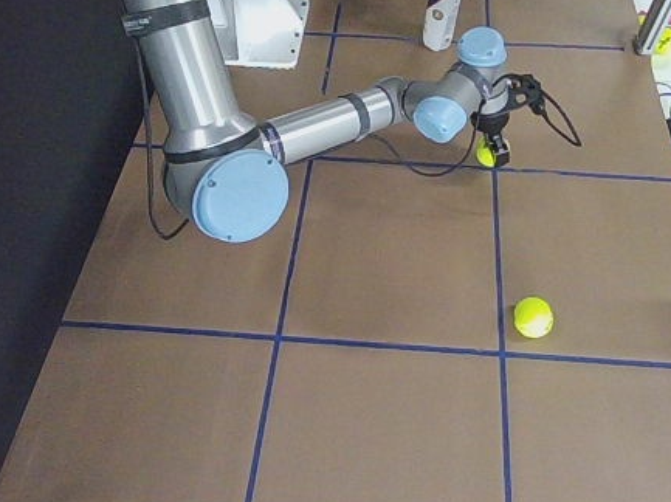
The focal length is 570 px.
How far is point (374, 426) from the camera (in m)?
0.939
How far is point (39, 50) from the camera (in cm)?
103.8
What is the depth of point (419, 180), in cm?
122.4
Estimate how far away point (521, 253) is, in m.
1.122
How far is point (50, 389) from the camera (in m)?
0.974
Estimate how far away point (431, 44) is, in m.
1.420
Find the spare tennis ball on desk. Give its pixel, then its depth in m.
(670, 41), 1.550 m
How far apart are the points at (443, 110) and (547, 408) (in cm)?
52.6
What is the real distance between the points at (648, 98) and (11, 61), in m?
1.312
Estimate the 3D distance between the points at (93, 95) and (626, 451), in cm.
124.8
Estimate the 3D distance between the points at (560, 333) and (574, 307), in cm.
6.1
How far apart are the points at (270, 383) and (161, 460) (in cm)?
19.9
